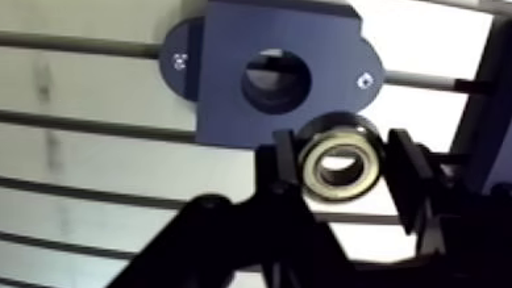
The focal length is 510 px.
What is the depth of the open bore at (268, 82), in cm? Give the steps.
Actual size ≈ 3.4 cm
Endpoints: (241, 82), (309, 82)
Size in the image = 309 − 241 = 68 px
Distance = focal length × actual size ÷ size in the image = 510 × 3.4 ÷ 68 = 25.5 cm
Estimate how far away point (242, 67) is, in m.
0.24
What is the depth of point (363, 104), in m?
0.27
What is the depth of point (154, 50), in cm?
27.0
